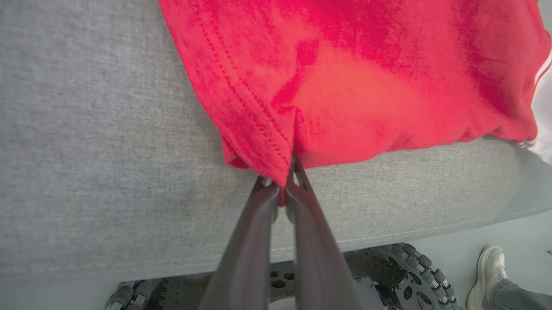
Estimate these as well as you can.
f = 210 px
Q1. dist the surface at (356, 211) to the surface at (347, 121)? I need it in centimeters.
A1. 6.3 centimeters or so.

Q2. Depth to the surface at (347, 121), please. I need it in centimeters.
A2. It's roughly 10.9 centimeters from the lens.

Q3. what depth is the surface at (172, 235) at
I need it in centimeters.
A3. Somewhere near 9.9 centimeters.

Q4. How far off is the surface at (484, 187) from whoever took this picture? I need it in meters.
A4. Close to 0.192 meters.

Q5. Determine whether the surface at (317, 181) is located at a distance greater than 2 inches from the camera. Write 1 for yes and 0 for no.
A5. 1

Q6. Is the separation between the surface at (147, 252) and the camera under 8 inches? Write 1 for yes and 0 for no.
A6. 1

